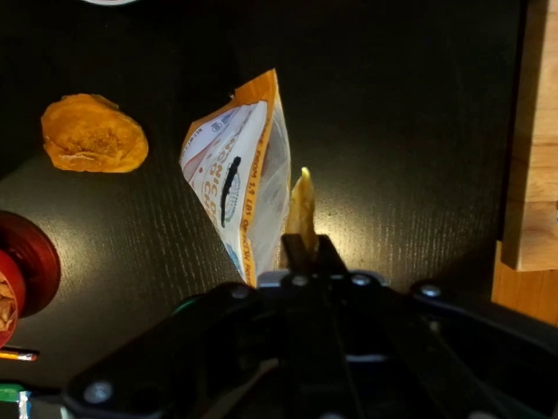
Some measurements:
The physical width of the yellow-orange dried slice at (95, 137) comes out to 96 millimetres.
